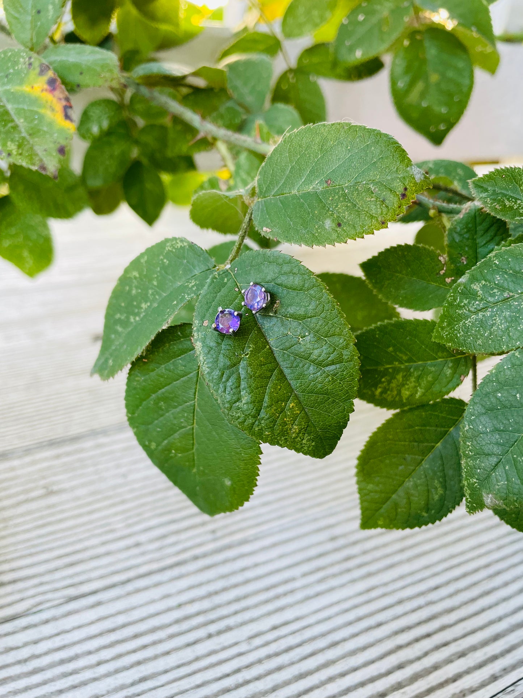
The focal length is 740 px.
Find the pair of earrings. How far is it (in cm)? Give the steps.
Position in the image: (235, 317)
Edge pixels: (216, 330), (265, 289)
Span in the image = √((265 − 216)² + (330 − 289)²) = 64 px
True span ≈ 1.4 cm
Depth = focal length × true span ÷ span in the image = 740 × 1.4 ÷ 64 = 16.2 cm
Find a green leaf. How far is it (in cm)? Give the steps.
Position in the image: (279, 354)
Edge pixels: (239, 257), (321, 456)
Span in the image = √((321 − 239)² + (456 − 257)²) = 215 px
True span ≈ 4.9 cm
Depth = focal length × true span ÷ span in the image = 740 × 4.9 ÷ 215 = 16.9 cm
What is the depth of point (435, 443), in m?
0.200
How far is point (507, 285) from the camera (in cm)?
16.6
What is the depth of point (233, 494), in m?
0.197
